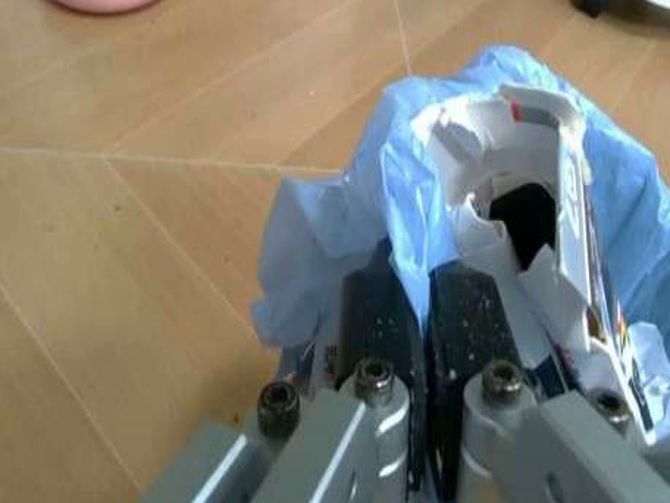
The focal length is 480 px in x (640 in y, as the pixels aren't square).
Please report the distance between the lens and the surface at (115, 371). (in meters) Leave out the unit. 0.438
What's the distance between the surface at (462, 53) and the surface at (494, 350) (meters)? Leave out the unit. 0.731
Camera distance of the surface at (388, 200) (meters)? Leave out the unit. 0.120
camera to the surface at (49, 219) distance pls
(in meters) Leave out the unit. 0.510
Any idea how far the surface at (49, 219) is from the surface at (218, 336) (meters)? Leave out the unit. 0.204
